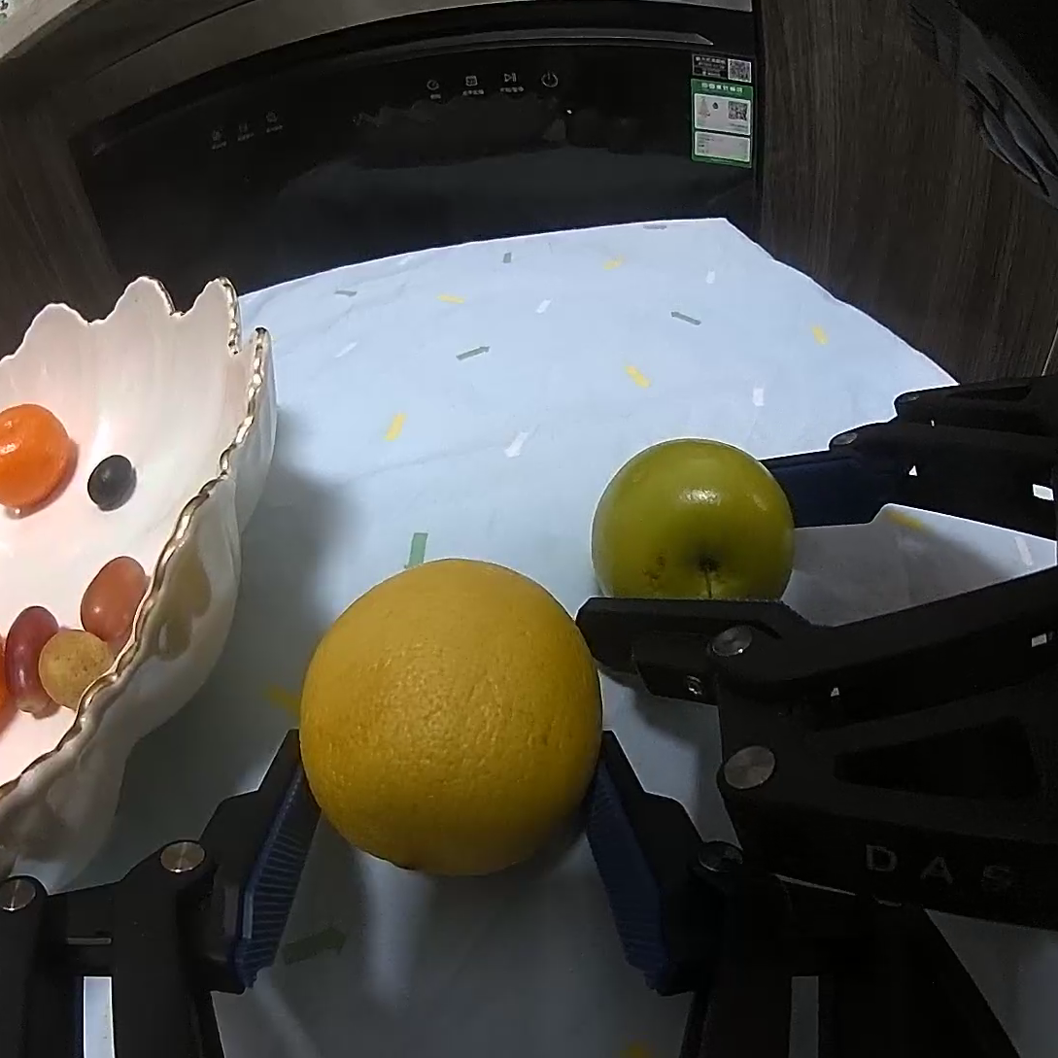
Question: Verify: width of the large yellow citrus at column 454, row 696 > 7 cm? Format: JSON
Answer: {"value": false}

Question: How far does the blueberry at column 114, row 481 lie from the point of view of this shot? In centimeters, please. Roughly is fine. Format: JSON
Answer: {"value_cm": 19}

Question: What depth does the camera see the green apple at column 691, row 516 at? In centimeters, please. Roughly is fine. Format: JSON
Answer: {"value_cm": 11}

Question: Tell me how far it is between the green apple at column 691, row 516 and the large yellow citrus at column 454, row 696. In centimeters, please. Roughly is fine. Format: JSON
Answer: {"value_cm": 6}

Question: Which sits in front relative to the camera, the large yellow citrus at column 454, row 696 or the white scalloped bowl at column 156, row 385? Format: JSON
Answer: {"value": "large yellow citrus"}

